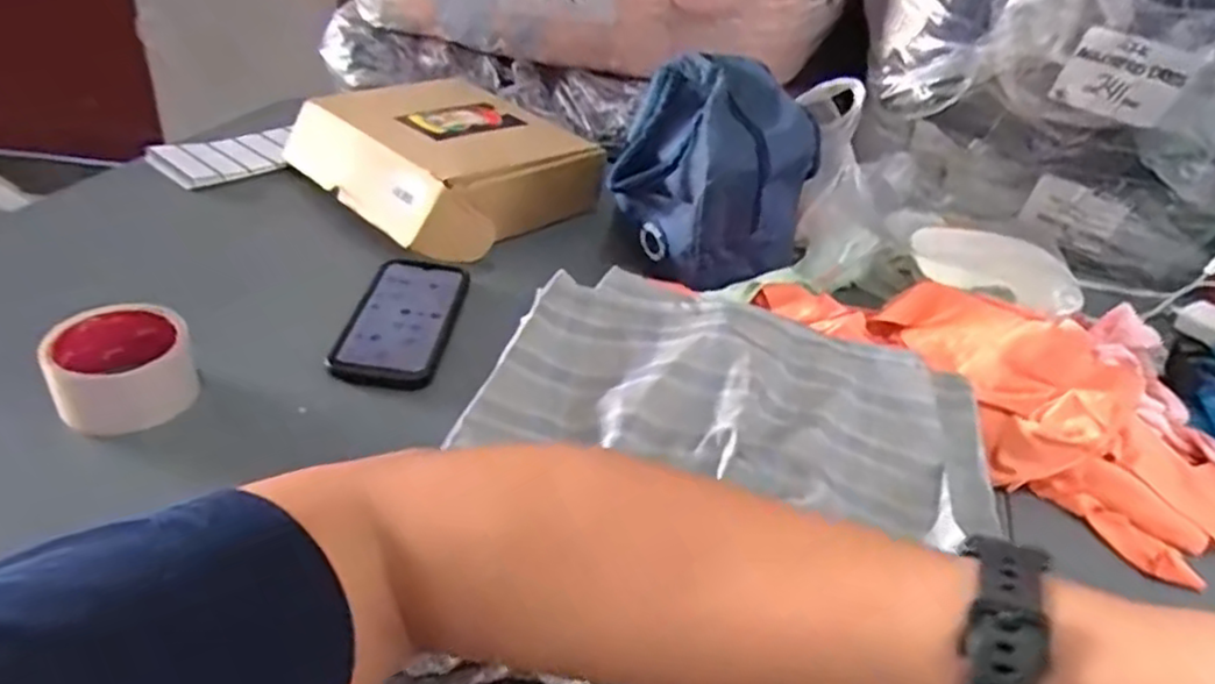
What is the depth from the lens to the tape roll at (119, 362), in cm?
55.7
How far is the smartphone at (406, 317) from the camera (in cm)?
66.9
